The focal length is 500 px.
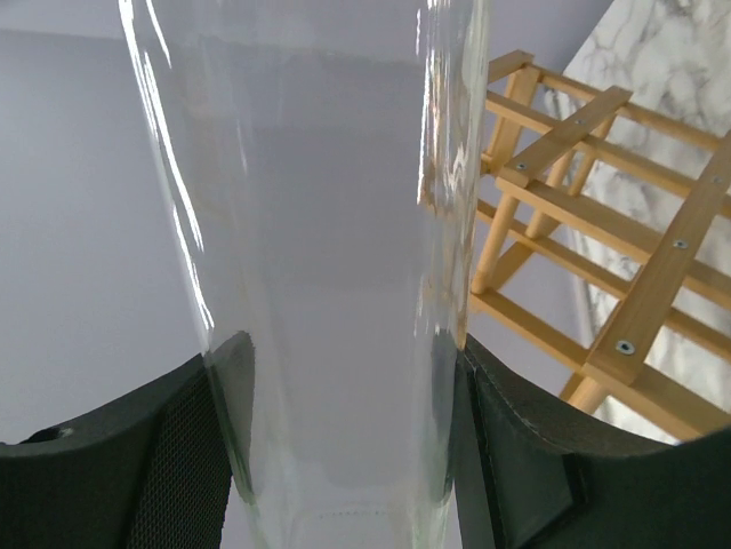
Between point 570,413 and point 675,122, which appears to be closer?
point 570,413

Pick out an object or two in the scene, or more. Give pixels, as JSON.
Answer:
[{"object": "wine bottle", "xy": [315, 229]}]

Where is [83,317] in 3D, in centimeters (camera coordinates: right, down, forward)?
(-32.8, 5.0, 57.6)

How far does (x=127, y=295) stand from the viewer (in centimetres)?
59.1

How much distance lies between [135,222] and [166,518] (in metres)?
0.612

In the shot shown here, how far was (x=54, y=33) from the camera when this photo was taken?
27.95 inches

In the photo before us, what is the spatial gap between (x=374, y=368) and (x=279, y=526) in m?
0.049

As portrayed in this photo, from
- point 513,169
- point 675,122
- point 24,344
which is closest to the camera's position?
point 513,169

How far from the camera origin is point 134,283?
0.597 metres

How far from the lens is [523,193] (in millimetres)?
319

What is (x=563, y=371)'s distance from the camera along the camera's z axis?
63.3cm

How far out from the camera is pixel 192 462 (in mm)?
91

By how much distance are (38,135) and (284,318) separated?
0.707 metres

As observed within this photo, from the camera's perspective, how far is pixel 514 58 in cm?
48.2

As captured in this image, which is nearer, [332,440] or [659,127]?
[332,440]

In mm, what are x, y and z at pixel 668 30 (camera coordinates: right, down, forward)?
(314, -253, 506)

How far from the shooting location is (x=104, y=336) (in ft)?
1.874

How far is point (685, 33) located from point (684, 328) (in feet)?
0.987
